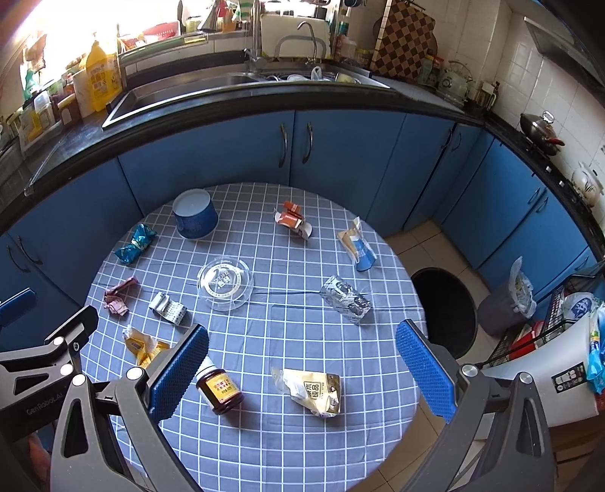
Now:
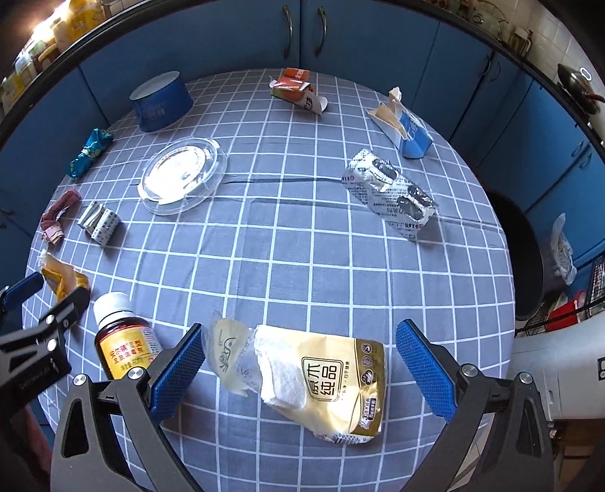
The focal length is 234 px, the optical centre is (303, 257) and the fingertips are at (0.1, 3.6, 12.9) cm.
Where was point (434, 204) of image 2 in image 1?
[368, 306]
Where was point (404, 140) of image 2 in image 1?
[357, 263]
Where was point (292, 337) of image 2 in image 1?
[299, 373]
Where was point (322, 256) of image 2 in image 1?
[309, 336]
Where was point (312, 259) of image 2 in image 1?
[304, 337]
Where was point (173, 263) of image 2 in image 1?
[230, 339]
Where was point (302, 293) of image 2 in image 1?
[300, 354]
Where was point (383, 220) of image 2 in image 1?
[341, 315]
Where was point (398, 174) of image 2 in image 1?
[349, 290]
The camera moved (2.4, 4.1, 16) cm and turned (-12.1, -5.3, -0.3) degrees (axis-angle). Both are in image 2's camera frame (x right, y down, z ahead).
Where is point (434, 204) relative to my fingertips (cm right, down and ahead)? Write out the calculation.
Same point in image 1: (368, 306)
Lens distortion: too large to triangulate
Estimated depth ≈ 14.4 cm
Right of the camera ≈ 9.3 cm
Down from the camera ≈ -3.7 cm
Offset = (right, down, depth) - fingertips = (9.3, -3.7, 14.4) - (0.1, 3.6, 12.9) = (9.2, -7.3, 1.5) cm
Between the fingers? no
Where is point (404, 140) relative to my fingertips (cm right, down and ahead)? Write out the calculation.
Same point in image 1: (357, 263)
Lens distortion: too large to triangulate
Estimated depth ≈ 17.9 cm
Right of the camera ≈ 9.2 cm
Down from the camera ≈ -10.6 cm
Offset = (right, down, depth) - fingertips = (9.2, -10.6, 17.9) - (0.1, 3.6, 12.9) = (9.1, -14.2, 5.0) cm
Between the fingers? no
